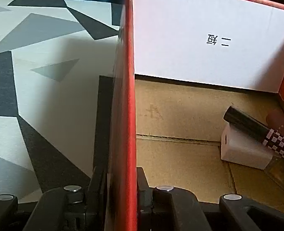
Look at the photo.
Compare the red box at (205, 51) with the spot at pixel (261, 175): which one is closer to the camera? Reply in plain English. I'd say the spot at pixel (261, 175).
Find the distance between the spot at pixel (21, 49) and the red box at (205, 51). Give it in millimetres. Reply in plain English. Just about 249 mm.
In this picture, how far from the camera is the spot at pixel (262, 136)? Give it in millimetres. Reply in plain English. I'd estimate 286 mm.
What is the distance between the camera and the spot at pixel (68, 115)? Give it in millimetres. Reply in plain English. It's about 321 mm away.
